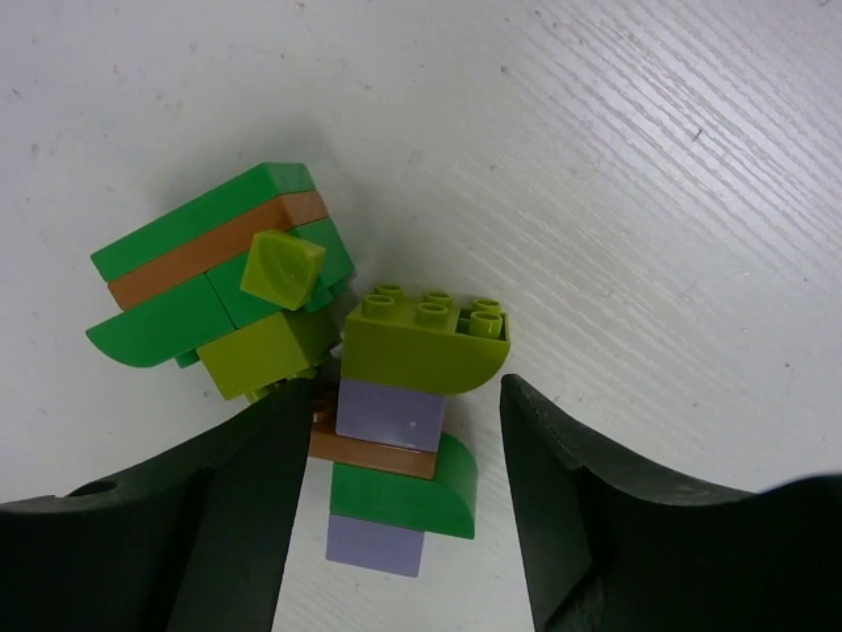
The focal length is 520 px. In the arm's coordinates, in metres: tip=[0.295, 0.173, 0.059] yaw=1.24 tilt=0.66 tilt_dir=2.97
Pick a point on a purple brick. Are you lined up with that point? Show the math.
Purple brick: pixel (375, 414)
Going straight down, the gripper lands at: (407, 383)
Error right in the picture ~ -0.009 m
Error up in the picture ~ -0.011 m
Picture right, in the arm's axes = (cos(yaw), sin(yaw)) = (cos(1.24), sin(1.24)) = (0.325, 0.946)
Picture up, in the arm's axes = (-sin(yaw), cos(yaw)) = (-0.946, 0.325)
Move = error right * picture right + error up * picture up = -0.009 * (0.325, 0.946) + (-0.011) * (-0.946, 0.325) = (0.007, -0.012) m
New position = tip + move = (0.295, 0.173) + (0.007, -0.012) = (0.302, 0.161) m
Distance to move = sqrt(0.007**2 + (-0.012)**2) = 0.014 m
Lined up (within 0.02 m)? 0.014 < 0.02, so yes
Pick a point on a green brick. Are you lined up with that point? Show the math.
Green brick: pixel (267, 181)
Going straight down, the gripper lands at: (407, 383)
Error right in the picture ~ -0.037 m
Error up in the picture ~ 0.058 m
Picture right, in the arm's axes = (cos(yaw), sin(yaw)) = (cos(1.24), sin(1.24)) = (0.325, 0.946)
Picture up, in the arm's axes = (-sin(yaw), cos(yaw)) = (-0.946, 0.325)
Move = error right * picture right + error up * picture up = -0.037 * (0.325, 0.946) + 0.058 * (-0.946, 0.325) = (-0.067, -0.016) m
New position = tip + move = (0.295, 0.173) + (-0.067, -0.016) = (0.228, 0.157) m
Distance to move = sqrt((-0.067)**2 + (-0.016)**2) = 0.069 m
Lined up (within 0.02 m)? 0.069 >= 0.02, so no
